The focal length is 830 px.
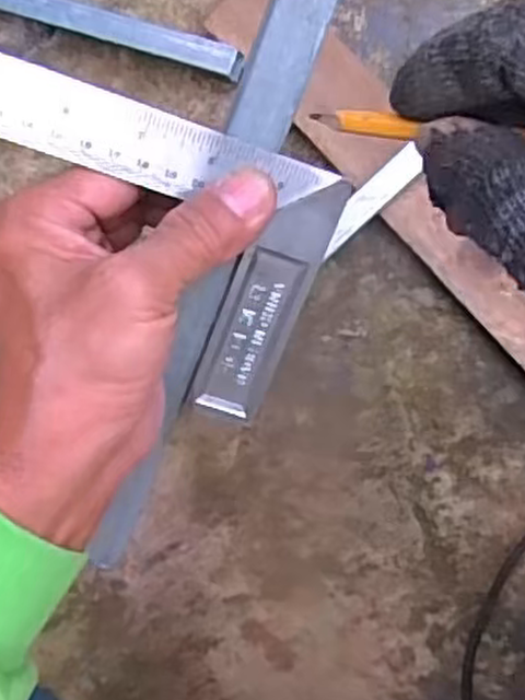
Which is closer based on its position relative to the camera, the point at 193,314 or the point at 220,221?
the point at 220,221

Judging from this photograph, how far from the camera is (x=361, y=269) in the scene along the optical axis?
22.53 inches

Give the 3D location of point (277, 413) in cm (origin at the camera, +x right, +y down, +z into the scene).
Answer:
(1.0, 4.4, 58.4)

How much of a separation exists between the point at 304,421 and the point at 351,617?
0.451ft

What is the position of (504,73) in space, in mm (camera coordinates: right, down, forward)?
(59, -68, 204)

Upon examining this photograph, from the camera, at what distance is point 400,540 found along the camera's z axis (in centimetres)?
57.7

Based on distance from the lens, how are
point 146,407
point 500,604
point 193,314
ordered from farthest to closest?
point 500,604 → point 193,314 → point 146,407

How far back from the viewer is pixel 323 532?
1.906ft

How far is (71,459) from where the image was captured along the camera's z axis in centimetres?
25.6

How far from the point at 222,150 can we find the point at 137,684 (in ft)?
1.490

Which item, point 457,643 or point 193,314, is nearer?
point 193,314

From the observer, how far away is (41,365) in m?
0.251

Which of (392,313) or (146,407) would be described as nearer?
(146,407)

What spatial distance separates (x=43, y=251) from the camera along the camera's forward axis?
26.3cm

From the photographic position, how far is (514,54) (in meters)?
0.199

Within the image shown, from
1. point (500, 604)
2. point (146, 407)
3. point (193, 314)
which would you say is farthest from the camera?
point (500, 604)

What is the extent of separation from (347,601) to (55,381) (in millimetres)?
389

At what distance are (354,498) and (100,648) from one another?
0.706 ft

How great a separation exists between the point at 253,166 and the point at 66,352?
90 millimetres

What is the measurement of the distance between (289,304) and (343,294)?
27.7 cm

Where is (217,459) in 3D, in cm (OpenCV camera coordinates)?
(-3.2, 7.8, 59.3)

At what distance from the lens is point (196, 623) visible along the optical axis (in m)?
0.596

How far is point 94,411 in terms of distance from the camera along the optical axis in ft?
0.835
